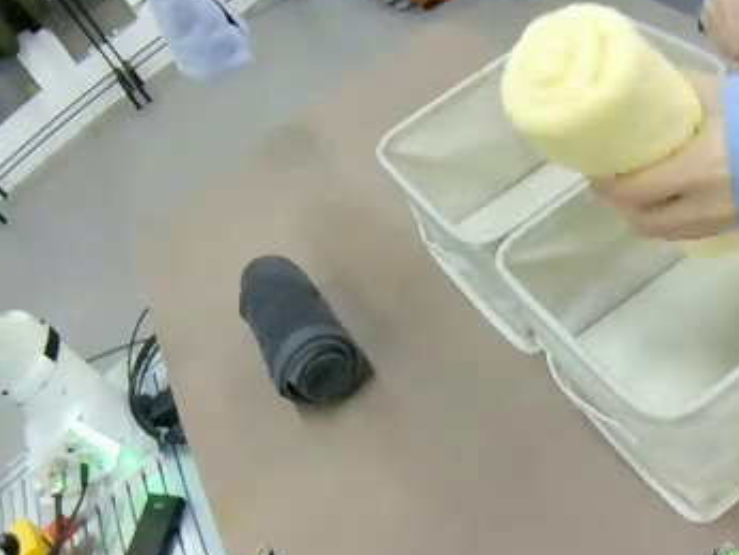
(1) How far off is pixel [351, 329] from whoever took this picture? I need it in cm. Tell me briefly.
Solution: The depth is 80.4 cm.
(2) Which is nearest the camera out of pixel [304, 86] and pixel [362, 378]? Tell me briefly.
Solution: Pretty sure it's pixel [362, 378].
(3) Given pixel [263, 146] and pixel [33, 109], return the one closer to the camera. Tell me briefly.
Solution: Pixel [263, 146] is closer.
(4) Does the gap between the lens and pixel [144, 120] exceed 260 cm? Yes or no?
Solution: yes
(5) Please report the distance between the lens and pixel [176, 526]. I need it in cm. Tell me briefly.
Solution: Somewhere near 94.2 cm.
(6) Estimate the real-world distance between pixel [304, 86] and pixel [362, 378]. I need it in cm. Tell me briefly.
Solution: That's roughly 269.9 cm.
